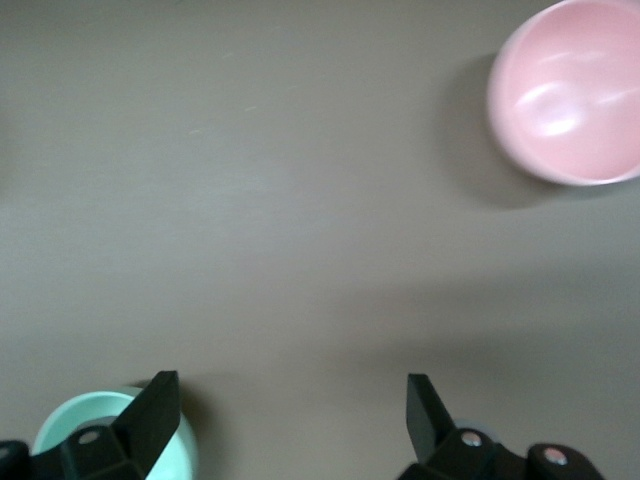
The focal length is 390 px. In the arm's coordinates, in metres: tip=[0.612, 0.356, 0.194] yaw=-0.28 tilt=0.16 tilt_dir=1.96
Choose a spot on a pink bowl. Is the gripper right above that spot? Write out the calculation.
Pink bowl: pixel (569, 95)
Spot straight below the gripper: (329, 309)
Gap right in the picture ≈ 0.203 m
Gap up in the picture ≈ 0.179 m
Picture right, in the arm's axes = (cos(yaw), sin(yaw)) = (cos(-0.28), sin(-0.28)) = (0.961, -0.276)
Picture up, in the arm's axes = (-sin(yaw), cos(yaw)) = (0.276, 0.961)
Move = gap right × picture right + gap up × picture up = 0.203 × (0.961, -0.276) + 0.179 × (0.276, 0.961) = (0.244, 0.116) m
Target = tip + move = (0.612, 0.356) + (0.244, 0.116) = (0.856, 0.472) m
Length of the move = √(0.244² + 0.116²) = 0.270 m
Lined up (within 0.02 m)? 0.270 ≥ 0.02, so no
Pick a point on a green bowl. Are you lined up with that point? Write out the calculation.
Green bowl: pixel (74, 415)
Spot straight below the gripper: (329, 309)
Gap right in the picture ≈ -0.215 m
Gap up in the picture ≈ -0.084 m
Picture right, in the arm's axes = (cos(yaw), sin(yaw)) = (cos(-0.28), sin(-0.28)) = (0.961, -0.276)
Picture up, in the arm's axes = (-sin(yaw), cos(yaw)) = (0.276, 0.961)
Move = gap right × picture right + gap up × picture up = -0.215 × (0.961, -0.276) + (-0.084) × (0.276, 0.961) = (-0.230, -0.021) m
Target = tip + move = (0.612, 0.356) + (-0.230, -0.021) = (0.382, 0.335) m
Length of the move = √((-0.230)² + (-0.021)²) = 0.231 m
Lined up (within 0.02 m)? 0.231 ≥ 0.02, so no
